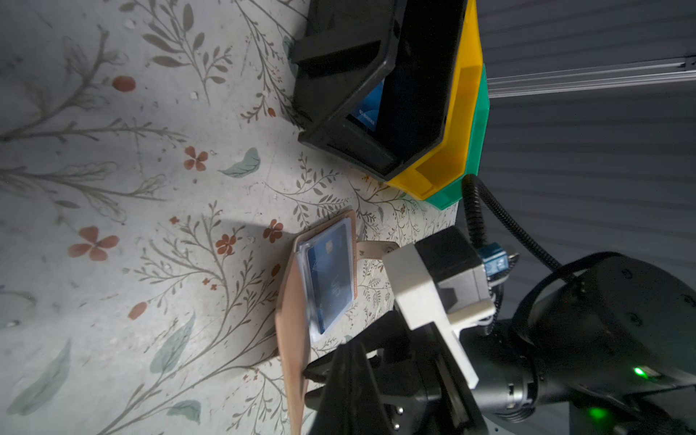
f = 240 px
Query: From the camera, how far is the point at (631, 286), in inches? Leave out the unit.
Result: 4.6
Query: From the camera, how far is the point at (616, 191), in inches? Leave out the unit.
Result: 22.2
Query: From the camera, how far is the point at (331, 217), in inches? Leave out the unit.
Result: 9.1
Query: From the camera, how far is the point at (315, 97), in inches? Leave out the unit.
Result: 6.2
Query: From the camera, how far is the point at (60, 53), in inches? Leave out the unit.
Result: 3.4
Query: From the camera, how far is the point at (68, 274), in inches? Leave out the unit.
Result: 3.8
